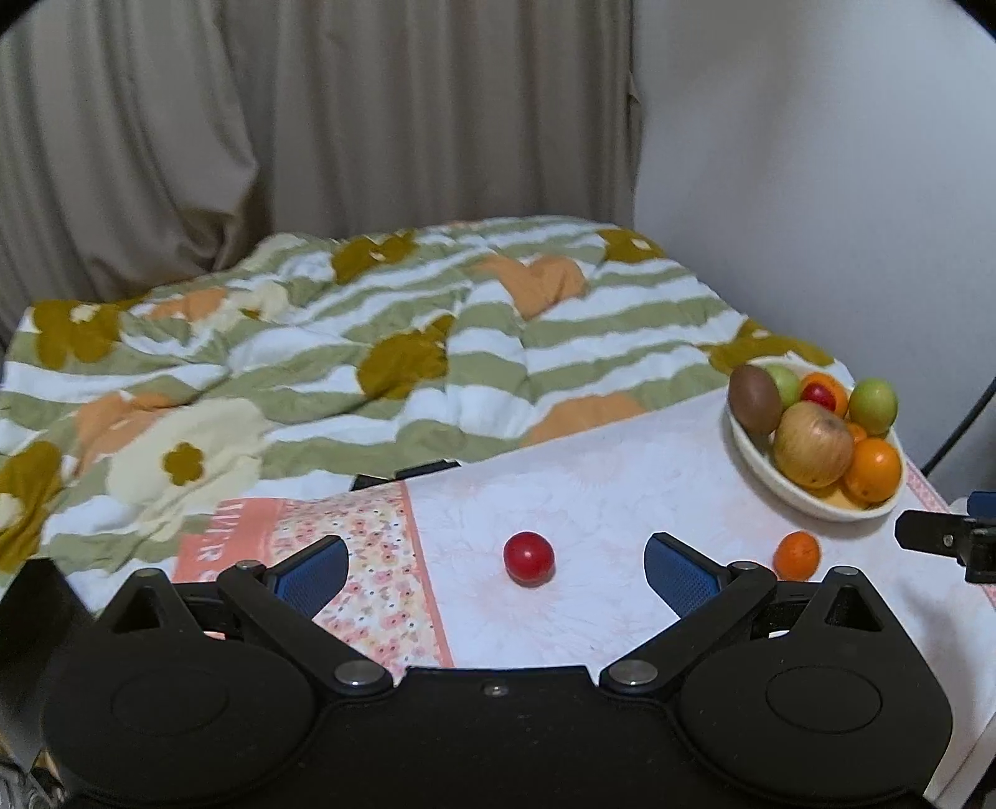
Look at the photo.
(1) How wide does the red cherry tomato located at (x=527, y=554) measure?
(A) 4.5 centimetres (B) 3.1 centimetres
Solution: (B)
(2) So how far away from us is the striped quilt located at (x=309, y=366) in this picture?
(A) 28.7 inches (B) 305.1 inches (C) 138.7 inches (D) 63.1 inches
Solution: (A)
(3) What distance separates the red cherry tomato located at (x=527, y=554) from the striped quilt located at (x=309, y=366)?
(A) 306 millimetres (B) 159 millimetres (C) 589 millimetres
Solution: (C)
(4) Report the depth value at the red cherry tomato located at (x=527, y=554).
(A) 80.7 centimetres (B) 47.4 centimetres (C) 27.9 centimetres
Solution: (C)
